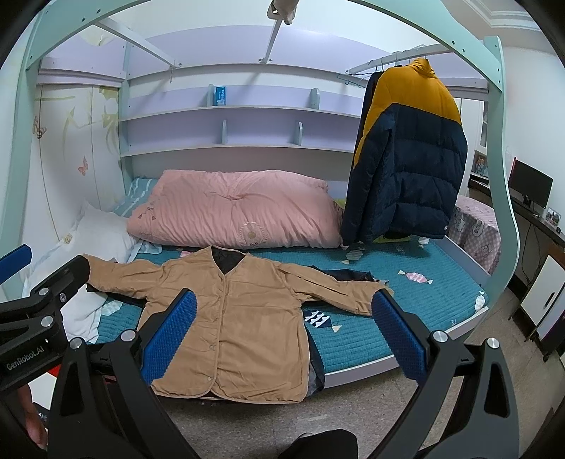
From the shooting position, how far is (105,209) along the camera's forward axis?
1.04 metres

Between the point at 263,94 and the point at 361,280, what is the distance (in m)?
1.20

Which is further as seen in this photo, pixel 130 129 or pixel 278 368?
pixel 130 129

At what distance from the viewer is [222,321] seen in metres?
0.57

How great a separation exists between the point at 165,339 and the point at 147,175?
1616mm

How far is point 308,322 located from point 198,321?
335mm

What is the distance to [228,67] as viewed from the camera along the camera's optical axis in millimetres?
1082

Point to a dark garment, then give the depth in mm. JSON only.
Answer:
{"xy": [350, 275], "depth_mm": 803}

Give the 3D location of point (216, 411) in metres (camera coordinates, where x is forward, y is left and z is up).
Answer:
(0.647, 0.269, -0.751)

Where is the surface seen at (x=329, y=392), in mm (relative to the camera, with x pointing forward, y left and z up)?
(759, -214, -719)

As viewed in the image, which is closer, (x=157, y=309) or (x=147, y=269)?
(x=157, y=309)

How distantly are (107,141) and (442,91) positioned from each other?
1.80 metres

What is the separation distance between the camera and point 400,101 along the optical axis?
0.59 meters

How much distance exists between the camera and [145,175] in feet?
4.38

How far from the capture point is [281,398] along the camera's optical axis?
40.9 cm

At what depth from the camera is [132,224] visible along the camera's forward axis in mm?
834

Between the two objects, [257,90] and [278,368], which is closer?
[278,368]

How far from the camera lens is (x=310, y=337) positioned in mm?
576

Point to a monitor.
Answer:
(530, 187)
